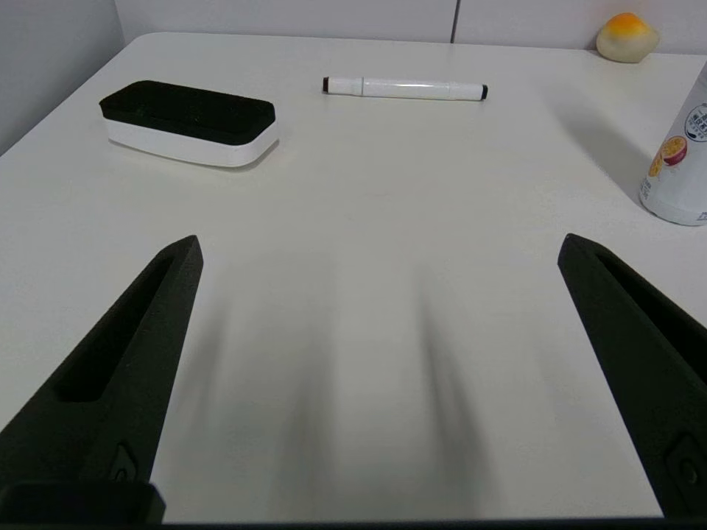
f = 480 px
[INFO] viewer distance to the spot at pixel (103, 191): 31.5 cm
[INFO] the spot at pixel (271, 283) distance from the spot at pixel (443, 377): 10.3 cm
[INFO] the spot at pixel (680, 230) depth (from camera): 30.4 cm
[INFO] the spot at pixel (103, 191) to the spot at pixel (227, 244) straight line: 10.6 cm
[INFO] the spot at pixel (227, 244) z-depth: 27.7 cm
